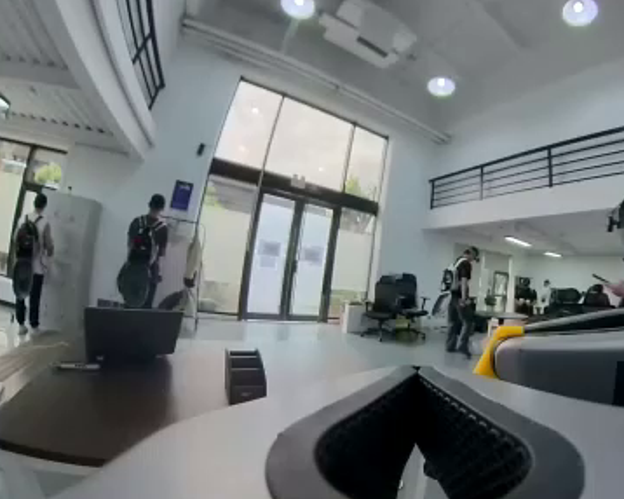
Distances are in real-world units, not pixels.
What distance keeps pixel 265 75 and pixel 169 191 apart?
2819mm

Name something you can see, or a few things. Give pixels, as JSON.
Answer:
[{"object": "box", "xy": [246, 375]}]

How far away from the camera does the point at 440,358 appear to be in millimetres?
3480

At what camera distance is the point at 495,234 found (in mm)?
5232

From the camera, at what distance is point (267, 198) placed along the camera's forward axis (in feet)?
17.28

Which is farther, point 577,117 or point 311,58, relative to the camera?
point 311,58

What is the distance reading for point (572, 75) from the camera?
270.0 centimetres

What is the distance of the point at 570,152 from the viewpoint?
8.922 feet

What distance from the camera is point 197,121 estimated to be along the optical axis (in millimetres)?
4483

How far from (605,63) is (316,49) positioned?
574.2cm

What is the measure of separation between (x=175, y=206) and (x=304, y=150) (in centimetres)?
264.2

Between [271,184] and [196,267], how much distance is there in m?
2.08

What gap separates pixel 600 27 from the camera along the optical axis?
177.9 cm

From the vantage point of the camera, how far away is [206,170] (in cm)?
460.3

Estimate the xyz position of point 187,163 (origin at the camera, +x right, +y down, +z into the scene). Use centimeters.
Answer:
(-213.8, -138.6, 445.6)

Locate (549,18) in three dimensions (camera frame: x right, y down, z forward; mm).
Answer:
(3745, -4287, 2386)
